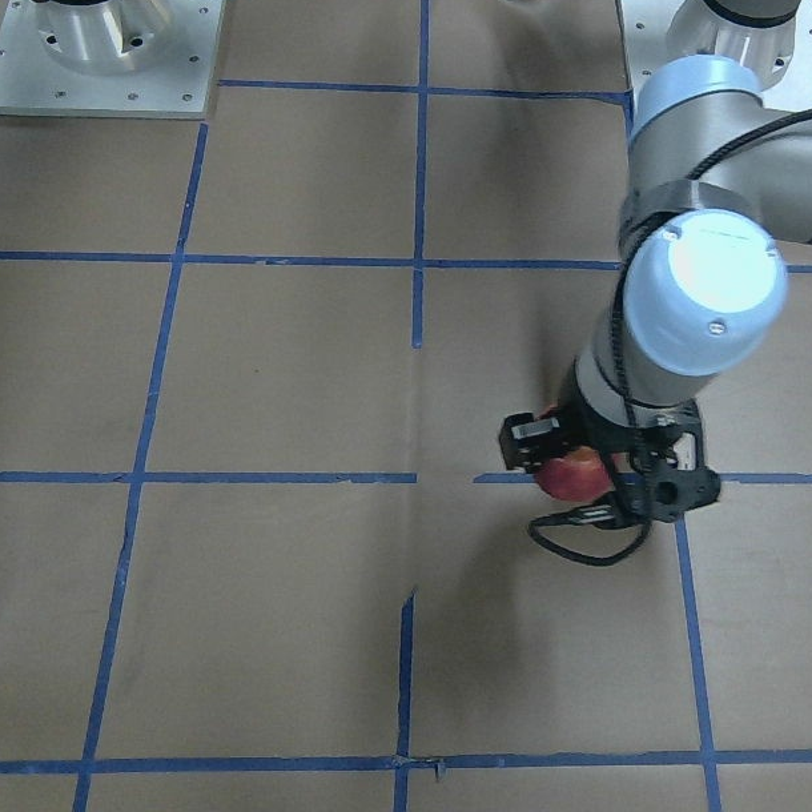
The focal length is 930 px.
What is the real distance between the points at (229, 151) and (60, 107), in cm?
19.8
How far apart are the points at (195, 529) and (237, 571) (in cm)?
6.0
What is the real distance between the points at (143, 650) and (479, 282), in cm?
46.3
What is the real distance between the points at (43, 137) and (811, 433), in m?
0.88
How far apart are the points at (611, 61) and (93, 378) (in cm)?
69.3
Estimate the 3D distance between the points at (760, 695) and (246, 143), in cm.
76.7
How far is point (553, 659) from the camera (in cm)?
77.7
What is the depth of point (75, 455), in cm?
84.9
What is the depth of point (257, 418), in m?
0.87
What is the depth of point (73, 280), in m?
0.94
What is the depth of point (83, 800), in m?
0.71
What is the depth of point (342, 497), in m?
0.84
